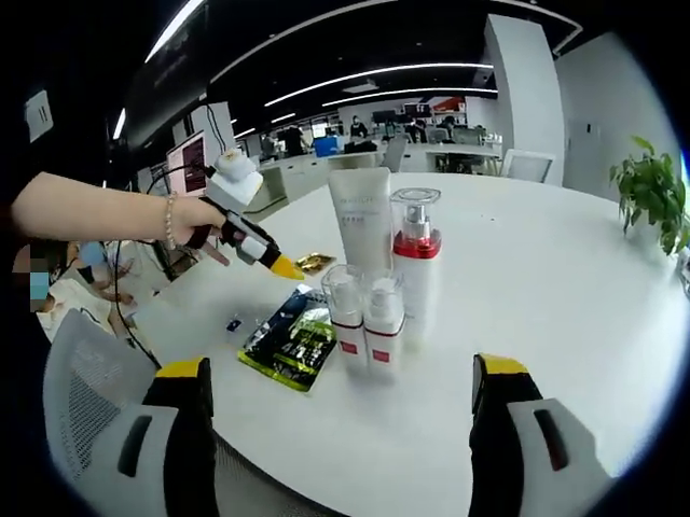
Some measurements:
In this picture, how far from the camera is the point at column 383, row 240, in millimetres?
About 200 mm from the camera.
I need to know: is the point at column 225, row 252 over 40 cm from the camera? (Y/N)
Y
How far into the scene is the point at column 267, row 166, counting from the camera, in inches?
127.8 in, roughly.
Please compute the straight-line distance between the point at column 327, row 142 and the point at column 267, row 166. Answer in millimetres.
Looks like 1119 mm.
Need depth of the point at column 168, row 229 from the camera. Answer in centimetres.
21.6 cm or so.
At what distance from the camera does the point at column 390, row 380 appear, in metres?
Approximately 0.205 m.
